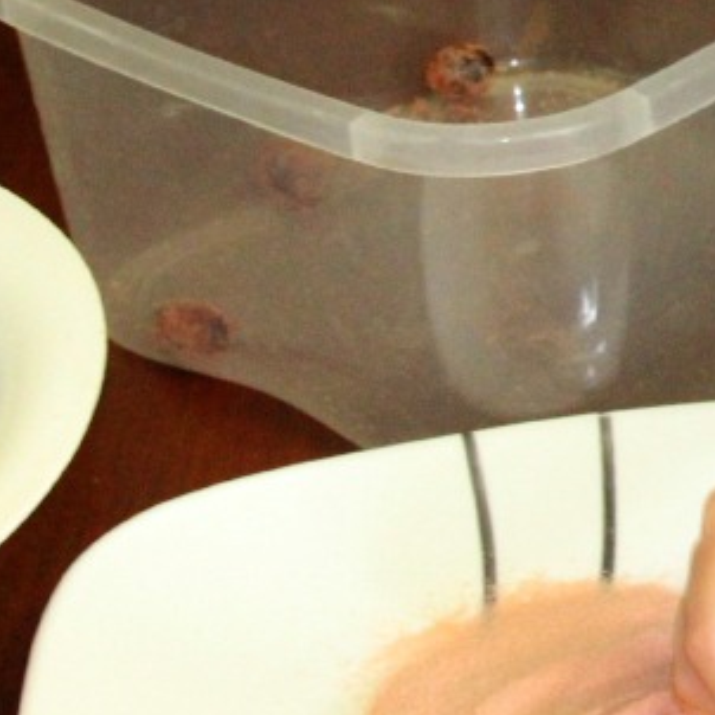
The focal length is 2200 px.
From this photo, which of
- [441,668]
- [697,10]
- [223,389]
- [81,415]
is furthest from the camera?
[697,10]

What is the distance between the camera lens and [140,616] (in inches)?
26.8

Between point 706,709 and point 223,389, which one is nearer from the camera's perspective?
point 706,709

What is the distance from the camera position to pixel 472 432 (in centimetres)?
75

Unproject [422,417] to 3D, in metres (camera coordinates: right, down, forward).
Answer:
(0.02, 0.02, 0.79)

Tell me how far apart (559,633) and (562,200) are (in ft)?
0.47

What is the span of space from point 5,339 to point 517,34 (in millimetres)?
492

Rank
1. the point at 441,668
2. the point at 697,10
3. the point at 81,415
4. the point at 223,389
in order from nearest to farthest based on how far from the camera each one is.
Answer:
1. the point at 81,415
2. the point at 441,668
3. the point at 223,389
4. the point at 697,10

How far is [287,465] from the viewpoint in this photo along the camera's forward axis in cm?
77

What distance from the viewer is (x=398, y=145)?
2.30 feet

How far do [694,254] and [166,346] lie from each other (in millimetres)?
201

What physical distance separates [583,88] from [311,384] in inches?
10.8

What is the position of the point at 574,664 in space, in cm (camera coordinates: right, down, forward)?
(7, 9, 67)

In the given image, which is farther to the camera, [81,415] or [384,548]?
[384,548]

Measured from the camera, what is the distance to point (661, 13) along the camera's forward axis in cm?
98

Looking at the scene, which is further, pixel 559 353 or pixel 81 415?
pixel 559 353

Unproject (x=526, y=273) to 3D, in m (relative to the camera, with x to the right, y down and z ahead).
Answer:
(0.06, -0.03, 0.74)

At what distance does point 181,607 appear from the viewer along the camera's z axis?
2.25 ft

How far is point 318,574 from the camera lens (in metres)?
0.70

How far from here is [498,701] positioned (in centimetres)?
65

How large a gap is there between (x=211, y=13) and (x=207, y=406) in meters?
0.22

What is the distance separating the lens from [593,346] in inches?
30.2

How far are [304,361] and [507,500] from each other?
0.12m
